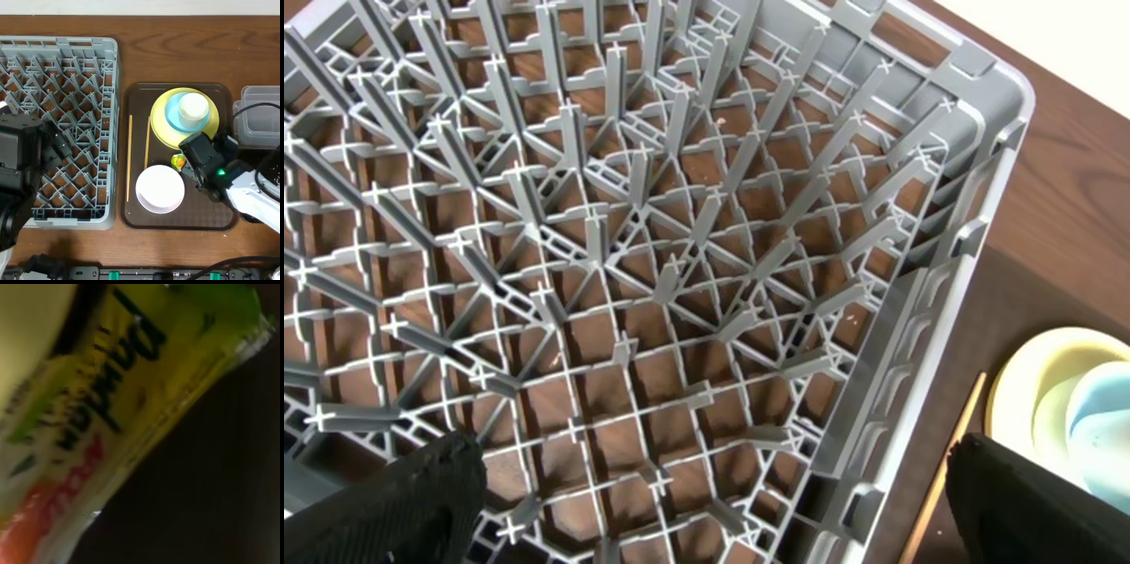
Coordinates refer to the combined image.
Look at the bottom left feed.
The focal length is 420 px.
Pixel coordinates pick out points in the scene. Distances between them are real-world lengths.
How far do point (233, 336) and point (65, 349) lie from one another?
38 millimetres

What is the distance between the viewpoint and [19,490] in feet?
0.327

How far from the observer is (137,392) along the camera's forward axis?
0.096m

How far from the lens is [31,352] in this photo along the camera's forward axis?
10.5 cm

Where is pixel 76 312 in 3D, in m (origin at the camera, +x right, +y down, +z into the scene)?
(-0.017, -0.028, 0.108)

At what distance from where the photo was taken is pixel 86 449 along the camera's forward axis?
0.098 meters

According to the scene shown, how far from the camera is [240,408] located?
0.349ft

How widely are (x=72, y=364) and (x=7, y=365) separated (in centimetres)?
2.3

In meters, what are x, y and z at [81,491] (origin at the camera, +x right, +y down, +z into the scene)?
(-0.015, 0.017, 0.100)

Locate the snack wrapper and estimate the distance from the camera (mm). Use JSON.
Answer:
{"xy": [76, 455], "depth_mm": 99}

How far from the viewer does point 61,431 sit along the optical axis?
9.7 centimetres

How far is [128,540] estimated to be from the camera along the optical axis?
0.370 feet

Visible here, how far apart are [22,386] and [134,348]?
0.028m

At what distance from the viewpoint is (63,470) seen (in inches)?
3.90
